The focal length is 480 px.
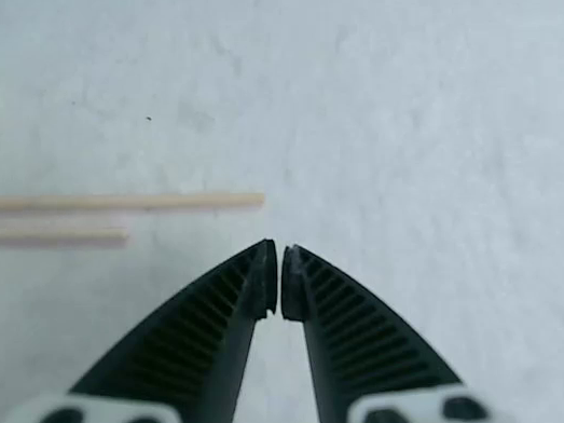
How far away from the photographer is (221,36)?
0.242 meters

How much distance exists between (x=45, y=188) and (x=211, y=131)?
0.245 ft

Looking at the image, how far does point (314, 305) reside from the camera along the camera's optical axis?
0.364 feet

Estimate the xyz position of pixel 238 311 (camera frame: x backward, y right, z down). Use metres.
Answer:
(-0.109, -0.009, 0.022)

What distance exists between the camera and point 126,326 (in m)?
0.193

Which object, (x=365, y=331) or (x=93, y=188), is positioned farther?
(x=93, y=188)

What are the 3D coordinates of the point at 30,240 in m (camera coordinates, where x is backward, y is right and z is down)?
(-0.208, -0.103, 0.012)

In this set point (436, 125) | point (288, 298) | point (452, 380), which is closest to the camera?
point (452, 380)

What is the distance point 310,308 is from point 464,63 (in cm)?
17.2

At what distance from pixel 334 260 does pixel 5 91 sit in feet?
0.570

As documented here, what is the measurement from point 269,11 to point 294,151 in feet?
0.268

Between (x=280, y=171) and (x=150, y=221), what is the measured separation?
0.059m

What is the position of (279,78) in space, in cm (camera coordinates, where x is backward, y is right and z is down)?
(-23.2, -0.1, -6.4)

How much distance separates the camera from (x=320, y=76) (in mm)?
231

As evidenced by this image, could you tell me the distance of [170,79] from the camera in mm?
234

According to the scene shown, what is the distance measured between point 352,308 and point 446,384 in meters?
0.029

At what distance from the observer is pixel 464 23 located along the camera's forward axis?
23.8 centimetres

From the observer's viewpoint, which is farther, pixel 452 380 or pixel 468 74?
pixel 468 74

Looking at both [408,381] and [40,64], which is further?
[40,64]

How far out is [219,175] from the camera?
0.704ft

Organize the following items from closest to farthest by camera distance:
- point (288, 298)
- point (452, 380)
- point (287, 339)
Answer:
1. point (452, 380)
2. point (288, 298)
3. point (287, 339)

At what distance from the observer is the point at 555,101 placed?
0.220 meters

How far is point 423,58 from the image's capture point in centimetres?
23.2
